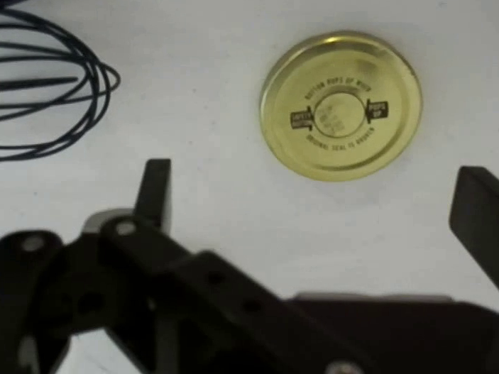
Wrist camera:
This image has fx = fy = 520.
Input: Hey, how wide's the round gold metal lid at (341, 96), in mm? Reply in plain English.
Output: A gripper closing on the round gold metal lid at (341, 96) needs an opening of about 67 mm.
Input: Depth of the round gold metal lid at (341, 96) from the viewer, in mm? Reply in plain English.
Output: The scene depth at the round gold metal lid at (341, 96) is 217 mm.
